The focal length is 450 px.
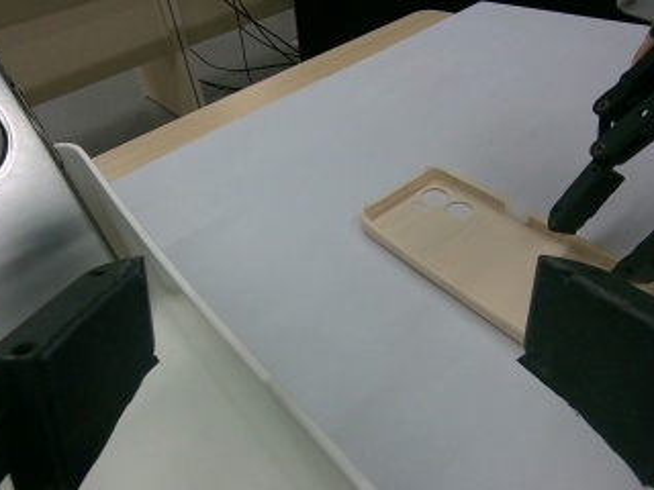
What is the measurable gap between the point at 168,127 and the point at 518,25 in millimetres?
426

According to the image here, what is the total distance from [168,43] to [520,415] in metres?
1.70

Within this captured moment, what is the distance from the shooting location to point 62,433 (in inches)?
2.53

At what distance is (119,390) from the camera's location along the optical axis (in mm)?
82

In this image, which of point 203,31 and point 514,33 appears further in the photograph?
point 203,31

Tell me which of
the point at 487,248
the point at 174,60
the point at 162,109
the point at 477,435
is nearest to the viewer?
the point at 477,435

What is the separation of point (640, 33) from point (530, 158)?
0.28 meters

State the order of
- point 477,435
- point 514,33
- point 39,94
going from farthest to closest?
point 39,94 > point 514,33 > point 477,435

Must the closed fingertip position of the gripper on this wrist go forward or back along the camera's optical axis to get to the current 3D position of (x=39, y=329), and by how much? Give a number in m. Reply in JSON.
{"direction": "back", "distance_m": 0.048}

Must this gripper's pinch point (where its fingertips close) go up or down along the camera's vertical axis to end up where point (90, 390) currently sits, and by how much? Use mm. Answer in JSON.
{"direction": "down", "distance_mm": 17}

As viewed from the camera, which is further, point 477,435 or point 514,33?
point 514,33

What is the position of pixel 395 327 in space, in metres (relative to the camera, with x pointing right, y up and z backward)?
(0.037, -0.045, -0.245)

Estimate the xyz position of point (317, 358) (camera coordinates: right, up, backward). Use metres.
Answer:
(-0.005, -0.060, -0.234)

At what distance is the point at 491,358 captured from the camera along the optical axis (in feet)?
0.74

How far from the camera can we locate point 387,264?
0.916 feet

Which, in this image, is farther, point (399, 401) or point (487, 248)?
point (487, 248)

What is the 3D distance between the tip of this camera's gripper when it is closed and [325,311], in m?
0.15

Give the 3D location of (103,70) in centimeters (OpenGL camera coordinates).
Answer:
(-76.3, 59.6, -146.6)

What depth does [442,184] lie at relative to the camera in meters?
0.33

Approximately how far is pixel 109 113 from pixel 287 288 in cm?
211.0

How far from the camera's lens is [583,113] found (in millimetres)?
386

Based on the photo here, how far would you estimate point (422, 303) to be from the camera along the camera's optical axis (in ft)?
0.84

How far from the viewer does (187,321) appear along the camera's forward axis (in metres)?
0.20

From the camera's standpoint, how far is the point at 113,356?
7.9 centimetres

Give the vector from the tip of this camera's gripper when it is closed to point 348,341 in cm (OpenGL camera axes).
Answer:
(0.8, -4.5, -12.6)

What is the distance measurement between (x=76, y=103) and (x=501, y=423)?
8.154ft

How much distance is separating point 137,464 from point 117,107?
7.232ft
